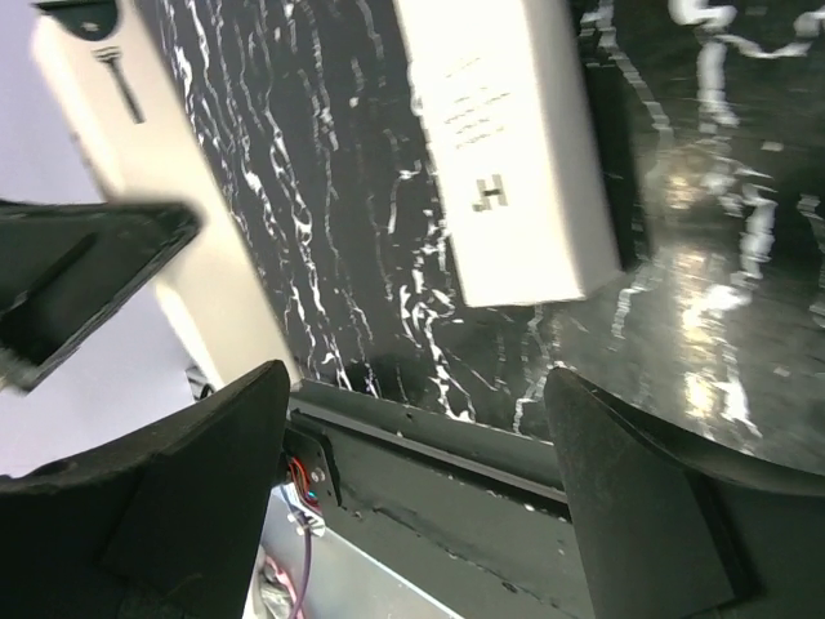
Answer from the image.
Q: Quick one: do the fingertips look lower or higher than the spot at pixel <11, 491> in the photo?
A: The fingertips are higher in the photo.
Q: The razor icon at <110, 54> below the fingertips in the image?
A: No.
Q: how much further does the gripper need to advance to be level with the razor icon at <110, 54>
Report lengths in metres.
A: 0.114 m from the fingertips.
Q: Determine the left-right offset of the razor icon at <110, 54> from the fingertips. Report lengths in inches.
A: Best guess: 4.4 in left.
